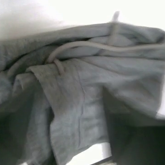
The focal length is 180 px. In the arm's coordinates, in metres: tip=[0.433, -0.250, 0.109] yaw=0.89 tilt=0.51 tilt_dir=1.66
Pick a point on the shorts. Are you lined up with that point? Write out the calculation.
Shorts: pixel (86, 82)
Going straight down, the gripper lands at: (46, 47)
Error right in the image ≈ 0.046 m
Error up in the image ≈ -0.050 m
Image right, in the arm's axes = (cos(yaw), sin(yaw)) = (cos(0.89), sin(0.89)) = (0.629, 0.777)
Image up, in the arm's axes = (-sin(yaw), cos(yaw)) = (-0.777, 0.629)
Move = error right * image right + error up * image up = 0.046 * (0.629, 0.777) + (-0.050) * (-0.777, 0.629) = (0.068, 0.004) m
Target = tip + move = (0.433, -0.250) + (0.068, 0.004) = (0.501, -0.246) m
Length of the move = sqrt(0.068^2 + 0.004^2) = 0.068 m
Lined up (within 0.02 m)? 0.068 >= 0.02, so no
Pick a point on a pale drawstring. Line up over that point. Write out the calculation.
Pale drawstring: pixel (114, 47)
Going straight down, the gripper lands at: (46, 47)
Error right in the image ≈ 0.088 m
Error up in the image ≈ -0.011 m
Image right, in the arm's axes = (cos(yaw), sin(yaw)) = (cos(0.89), sin(0.89)) = (0.629, 0.777)
Image up, in the arm's axes = (-sin(yaw), cos(yaw)) = (-0.777, 0.629)
Move = error right * image right + error up * image up = 0.088 * (0.629, 0.777) + (-0.011) * (-0.777, 0.629) = (0.064, 0.061) m
Target = tip + move = (0.433, -0.250) + (0.064, 0.061) = (0.497, -0.189) m
Length of the move = sqrt(0.064^2 + 0.061^2) = 0.088 m
Lined up before moving (within 0.02 m)? 0.088 >= 0.02, so no
